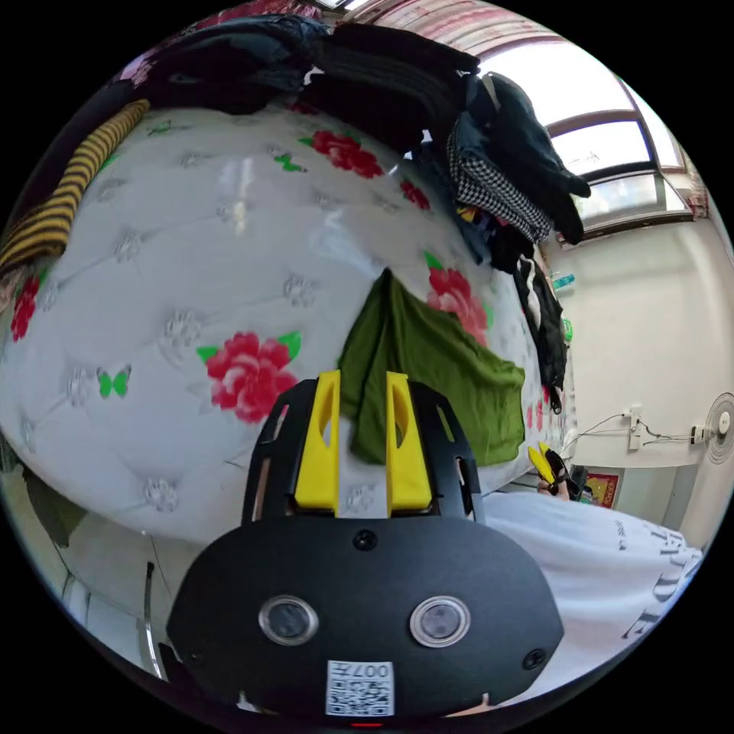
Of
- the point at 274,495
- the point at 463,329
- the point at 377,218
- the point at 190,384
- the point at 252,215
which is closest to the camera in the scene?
the point at 274,495

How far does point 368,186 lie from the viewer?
27.6 centimetres

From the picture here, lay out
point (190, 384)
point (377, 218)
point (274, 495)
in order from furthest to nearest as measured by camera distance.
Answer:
1. point (377, 218)
2. point (190, 384)
3. point (274, 495)

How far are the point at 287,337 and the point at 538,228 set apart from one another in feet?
1.873

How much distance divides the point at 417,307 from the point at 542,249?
218.3 centimetres

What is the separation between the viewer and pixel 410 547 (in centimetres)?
4.4

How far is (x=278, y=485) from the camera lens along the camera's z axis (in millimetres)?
64

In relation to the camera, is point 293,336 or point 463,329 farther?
point 463,329

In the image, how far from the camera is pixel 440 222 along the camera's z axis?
379 mm

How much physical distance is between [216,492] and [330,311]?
20.6cm

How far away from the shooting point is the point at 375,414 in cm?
22.7

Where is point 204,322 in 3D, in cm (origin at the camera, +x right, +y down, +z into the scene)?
(-14.3, -4.5, 15.2)

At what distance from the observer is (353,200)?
25.5 cm

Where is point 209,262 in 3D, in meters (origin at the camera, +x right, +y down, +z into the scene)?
(-0.151, -0.105, 0.153)

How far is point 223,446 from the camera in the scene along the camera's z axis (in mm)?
150

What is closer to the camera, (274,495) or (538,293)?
(274,495)

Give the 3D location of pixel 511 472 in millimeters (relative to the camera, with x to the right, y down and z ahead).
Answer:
(380, 263, 465)

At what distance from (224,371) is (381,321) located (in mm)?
180

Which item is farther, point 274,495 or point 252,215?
point 252,215

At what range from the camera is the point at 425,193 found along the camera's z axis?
37.2cm

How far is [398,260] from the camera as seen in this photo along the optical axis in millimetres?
289

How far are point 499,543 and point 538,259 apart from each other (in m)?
2.004

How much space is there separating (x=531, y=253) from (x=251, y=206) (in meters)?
0.595
